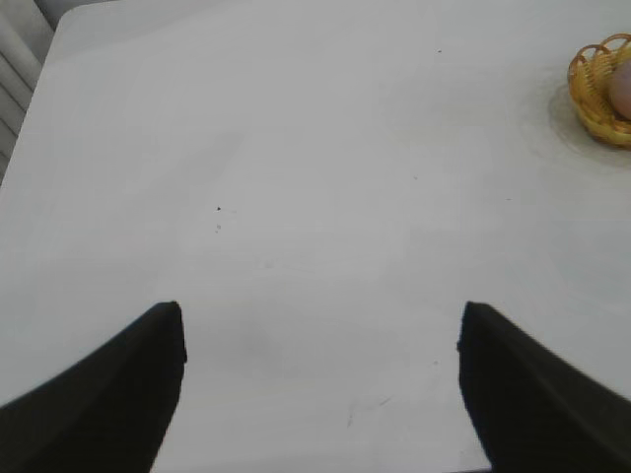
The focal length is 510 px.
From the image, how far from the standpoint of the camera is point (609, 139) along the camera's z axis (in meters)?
0.429

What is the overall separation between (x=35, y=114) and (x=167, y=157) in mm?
164

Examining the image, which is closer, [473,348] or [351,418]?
[473,348]

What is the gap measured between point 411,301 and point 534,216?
0.127 m

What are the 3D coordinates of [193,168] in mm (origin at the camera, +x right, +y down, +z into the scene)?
(-117, -50, 464)

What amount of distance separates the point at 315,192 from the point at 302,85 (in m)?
0.141

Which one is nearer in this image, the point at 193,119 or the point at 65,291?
the point at 65,291

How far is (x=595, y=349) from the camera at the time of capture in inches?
13.58

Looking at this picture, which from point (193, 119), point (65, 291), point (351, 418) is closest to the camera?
point (351, 418)

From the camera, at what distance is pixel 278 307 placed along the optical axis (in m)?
0.378

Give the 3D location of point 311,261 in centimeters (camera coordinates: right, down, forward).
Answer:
(-0.9, 3.0, 39.9)

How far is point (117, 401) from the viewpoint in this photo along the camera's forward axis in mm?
88

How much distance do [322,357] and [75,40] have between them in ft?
1.582

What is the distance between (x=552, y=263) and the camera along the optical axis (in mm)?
383

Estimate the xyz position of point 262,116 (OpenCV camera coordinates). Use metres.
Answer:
(-0.058, -0.104, 0.496)

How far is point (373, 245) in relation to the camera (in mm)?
403

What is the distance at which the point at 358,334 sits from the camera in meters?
0.362

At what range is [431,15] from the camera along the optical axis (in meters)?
0.571

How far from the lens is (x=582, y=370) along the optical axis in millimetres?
337

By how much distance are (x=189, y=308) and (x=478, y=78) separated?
0.351 meters

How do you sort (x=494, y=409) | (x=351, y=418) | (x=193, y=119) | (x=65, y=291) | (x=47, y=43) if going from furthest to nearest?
(x=47, y=43) > (x=193, y=119) > (x=65, y=291) > (x=351, y=418) > (x=494, y=409)

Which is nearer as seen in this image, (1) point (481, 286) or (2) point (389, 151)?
(1) point (481, 286)

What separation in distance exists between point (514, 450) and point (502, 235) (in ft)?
1.069
